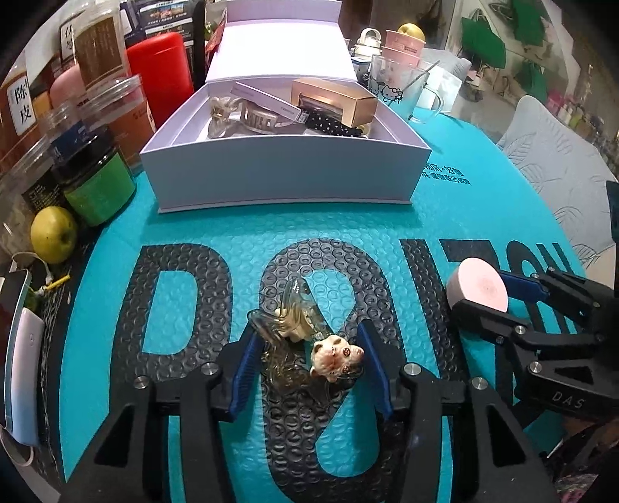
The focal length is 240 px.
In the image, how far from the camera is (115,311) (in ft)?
0.387

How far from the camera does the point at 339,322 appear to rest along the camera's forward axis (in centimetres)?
13.1

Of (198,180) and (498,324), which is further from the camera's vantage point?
(198,180)

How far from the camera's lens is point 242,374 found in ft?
0.256

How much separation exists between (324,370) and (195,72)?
468 mm

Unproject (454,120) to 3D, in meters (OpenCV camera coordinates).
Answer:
(0.321, -0.310, 0.380)

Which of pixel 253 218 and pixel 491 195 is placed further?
pixel 491 195

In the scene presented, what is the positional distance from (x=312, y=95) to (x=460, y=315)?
0.881 feet

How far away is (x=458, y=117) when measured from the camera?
1.532m

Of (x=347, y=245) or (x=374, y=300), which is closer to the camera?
(x=374, y=300)

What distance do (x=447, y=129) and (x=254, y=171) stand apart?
16.01 inches

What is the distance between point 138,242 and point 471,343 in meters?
0.255

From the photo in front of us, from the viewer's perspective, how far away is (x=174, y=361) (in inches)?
4.23

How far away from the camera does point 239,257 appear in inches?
5.96

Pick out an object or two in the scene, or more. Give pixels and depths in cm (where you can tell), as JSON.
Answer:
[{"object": "small pig charm", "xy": [331, 358], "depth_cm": 8.7}, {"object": "gold carton", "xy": [333, 101], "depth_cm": 21.8}, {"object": "red canister", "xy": [163, 74]}, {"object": "open lavender box", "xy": [286, 174], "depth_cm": 16.2}, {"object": "yellow-green fruit", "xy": [52, 234]}]

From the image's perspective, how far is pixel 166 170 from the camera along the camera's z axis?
14.0 cm

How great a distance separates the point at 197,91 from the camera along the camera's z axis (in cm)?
21.7

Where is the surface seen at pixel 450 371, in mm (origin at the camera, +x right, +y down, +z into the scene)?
(87, 67, 116)
